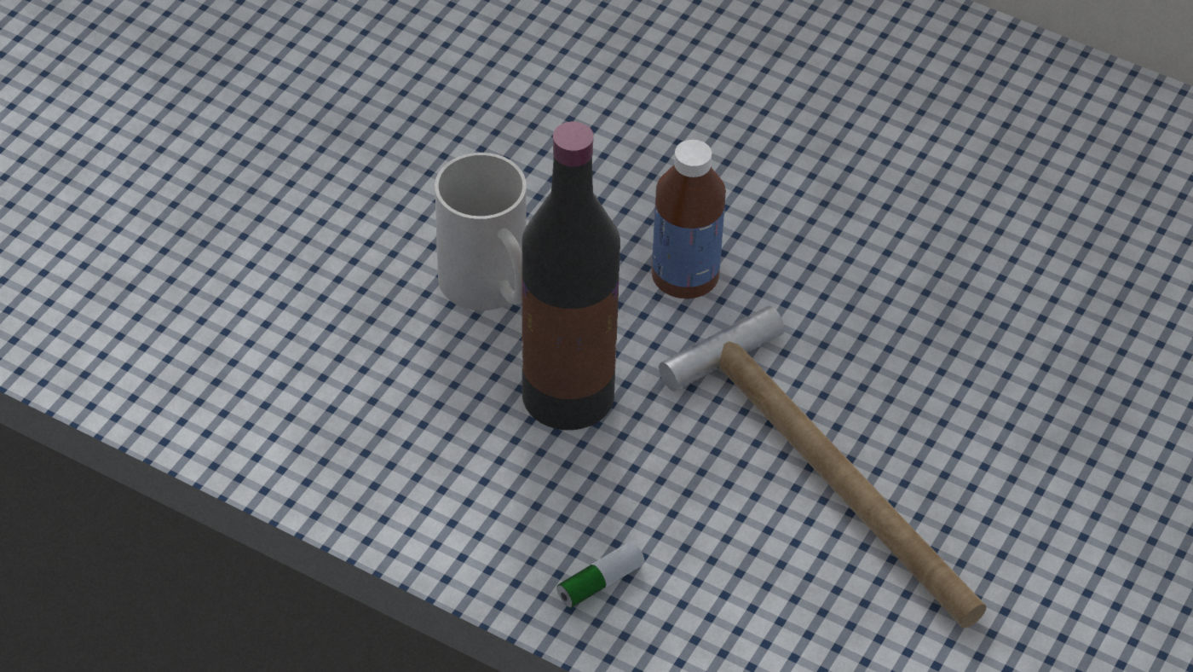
Query: Guess how far the battery @ column 600, row 574 is from the lens. [metres] Roughly is fine. Answer in a sentence.
Result: Its depth is about 2.2 m.
Query: please estimate depth for the bottle @ column 688, row 223
[metres] Roughly is fine. Tell me briefly.
Result: Roughly 2.3 m.
Query: Say the depth of point column 438, row 179. [metres] Roughly is fine. Tell me briefly.
Result: Close to 2.3 m.
Query: Say the depth of point column 1108, row 77. [metres] Roughly is fine. Tell me briefly.
Result: 2.6 m.
